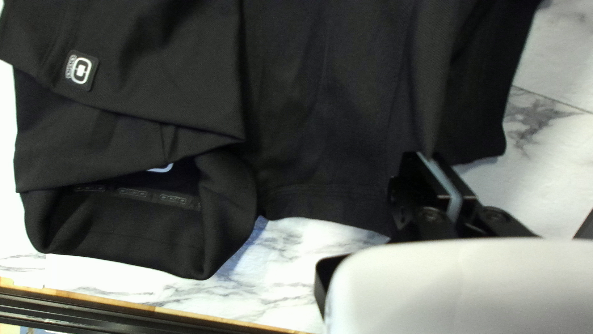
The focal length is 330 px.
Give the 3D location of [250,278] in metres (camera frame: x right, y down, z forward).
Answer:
(-0.034, 0.101, 0.300)

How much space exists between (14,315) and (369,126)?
13.51 inches

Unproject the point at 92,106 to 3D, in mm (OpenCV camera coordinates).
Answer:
(-126, -40, 210)

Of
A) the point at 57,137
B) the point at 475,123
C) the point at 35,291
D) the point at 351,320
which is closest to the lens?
the point at 351,320

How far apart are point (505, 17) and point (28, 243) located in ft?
1.352

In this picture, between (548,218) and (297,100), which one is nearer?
(297,100)

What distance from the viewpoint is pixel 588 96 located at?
265 millimetres

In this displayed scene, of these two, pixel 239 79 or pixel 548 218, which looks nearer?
pixel 239 79

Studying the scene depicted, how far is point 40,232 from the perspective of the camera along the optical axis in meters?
0.232

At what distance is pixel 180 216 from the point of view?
26.8 centimetres

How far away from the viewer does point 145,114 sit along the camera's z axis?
0.685 feet

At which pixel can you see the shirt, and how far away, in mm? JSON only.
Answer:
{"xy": [321, 111], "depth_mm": 250}

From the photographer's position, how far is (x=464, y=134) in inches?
10.16

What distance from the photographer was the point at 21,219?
0.262 metres

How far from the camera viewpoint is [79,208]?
250mm

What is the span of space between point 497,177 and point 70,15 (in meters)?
0.346

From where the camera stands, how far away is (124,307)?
0.986 feet

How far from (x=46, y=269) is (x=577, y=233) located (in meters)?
0.487
